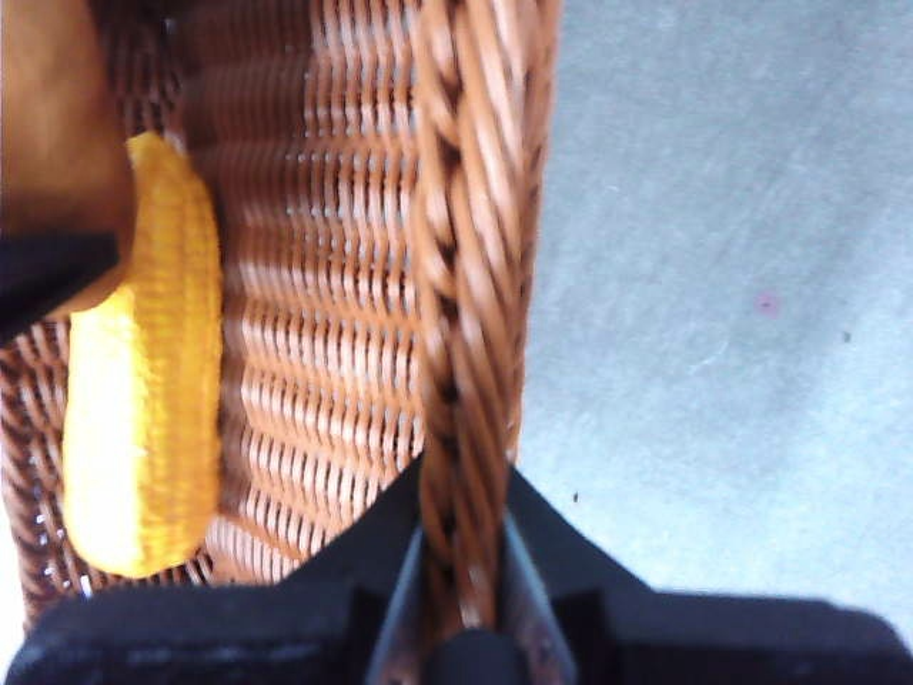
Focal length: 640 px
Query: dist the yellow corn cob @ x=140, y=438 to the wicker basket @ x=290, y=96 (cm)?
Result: Close to 11.0 cm.
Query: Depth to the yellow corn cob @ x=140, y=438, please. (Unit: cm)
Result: Roughly 19.3 cm.
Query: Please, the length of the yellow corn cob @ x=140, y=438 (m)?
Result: close to 0.134 m
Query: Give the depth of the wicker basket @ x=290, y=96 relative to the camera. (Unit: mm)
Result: Approximately 187 mm.
